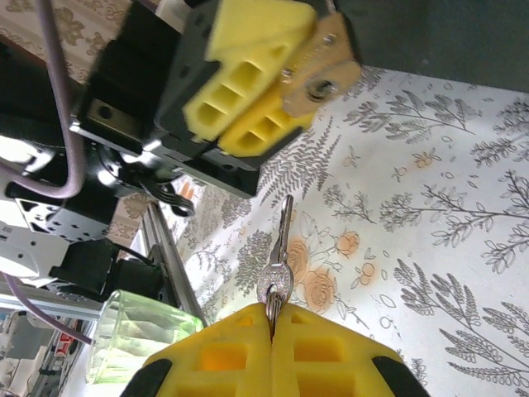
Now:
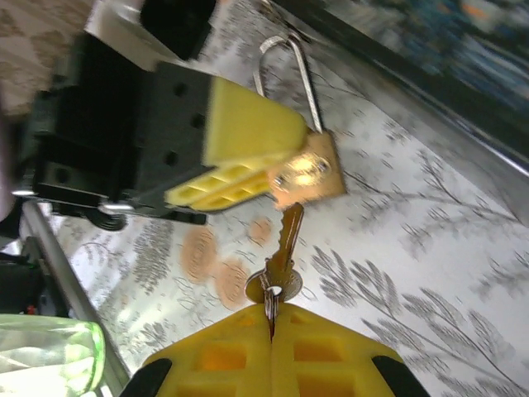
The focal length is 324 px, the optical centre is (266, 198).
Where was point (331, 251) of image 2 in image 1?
[412, 263]
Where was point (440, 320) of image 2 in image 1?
[522, 334]
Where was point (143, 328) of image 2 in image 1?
hidden
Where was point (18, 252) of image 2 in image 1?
[146, 255]
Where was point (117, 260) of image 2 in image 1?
[222, 266]
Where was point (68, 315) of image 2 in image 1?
[178, 308]
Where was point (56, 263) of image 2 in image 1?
[173, 267]
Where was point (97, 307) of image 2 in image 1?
[202, 305]
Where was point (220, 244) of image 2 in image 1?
[311, 254]
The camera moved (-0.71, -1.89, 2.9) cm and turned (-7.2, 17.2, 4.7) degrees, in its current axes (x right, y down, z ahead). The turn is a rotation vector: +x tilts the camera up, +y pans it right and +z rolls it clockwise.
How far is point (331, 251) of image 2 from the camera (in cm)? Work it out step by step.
In image 1: (412, 263)
Lens distortion: small
With the camera's turn undone = (412, 263) rotated by (7.2, -17.2, -4.7) degrees = (308, 210)
Shift in y = 210 - 251 = -41 px
Pixels from centre = 210 - 198 = 12 px
Depth = (focal length * move down - pixels from centre * move ahead) / shift = (324 * (-1.89) - 12 * 2.9) / (-41) = (-612.36 - 34.8) / (-41) = -647.16 / (-41) = 15.8 cm
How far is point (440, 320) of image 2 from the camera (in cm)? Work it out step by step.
In image 1: (522, 334)
Lens distortion: small
With the camera's turn undone = (522, 334) rotated by (7.2, -17.2, -4.7) degrees = (392, 257)
Shift in y = 257 - 320 = -63 px
Pixels from centre = 257 - 198 = 59 px
Depth = (focal length * move down - pixels from centre * move ahead) / shift = (324 * (-1.89) - 59 * 2.9) / (-63) = (-612.36 - 171.1) / (-63) = -783.46 / (-63) = 12.4 cm
